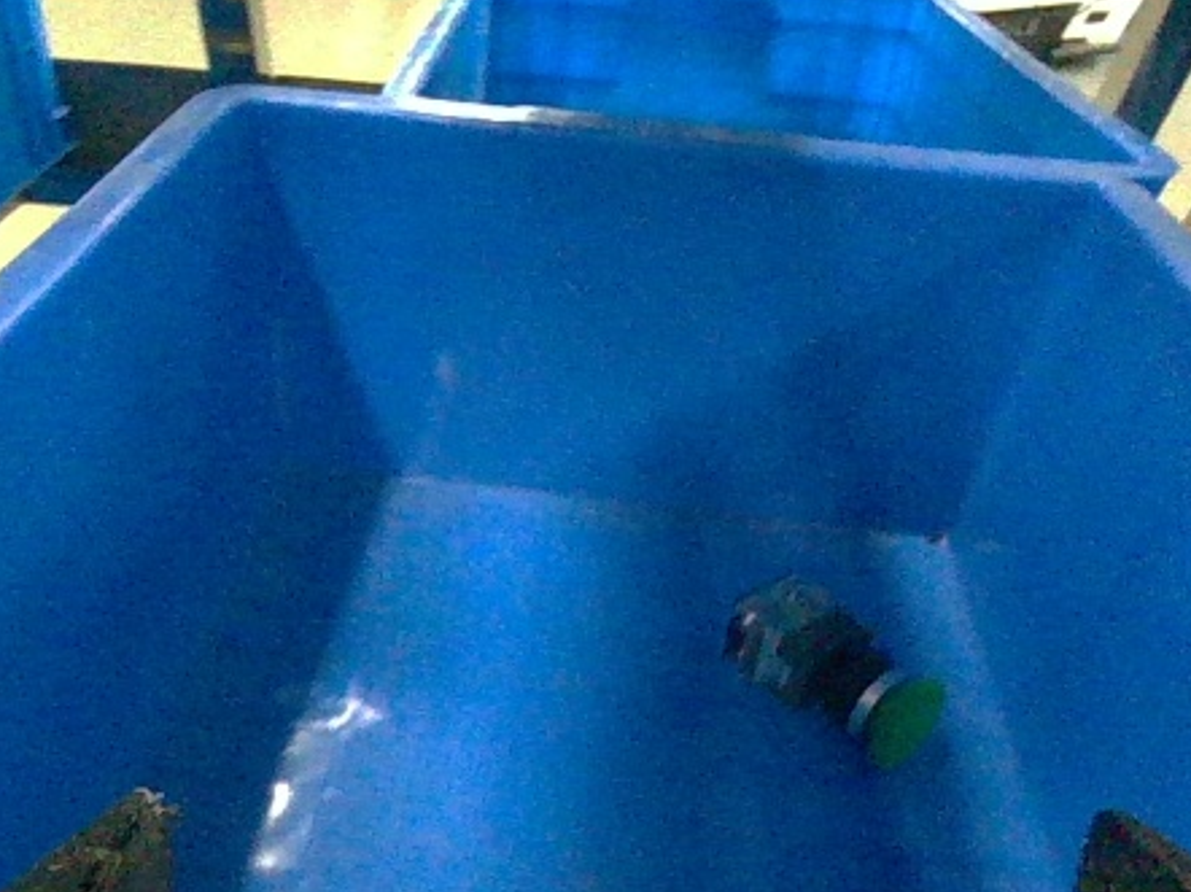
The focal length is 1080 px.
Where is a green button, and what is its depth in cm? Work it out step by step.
Location: (842, 669)
Edge pixels: (738, 603), (932, 731)
Span in the image = sqrt((932 - 738)^2 + (731 - 603)^2) = 232 px
True span: about 8.3 cm
Distance = focal length * true span / span in the image = 1080 * 8.3 / 232 = 38.6 cm
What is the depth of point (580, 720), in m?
0.403
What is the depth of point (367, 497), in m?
0.493
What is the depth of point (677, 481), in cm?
49.1
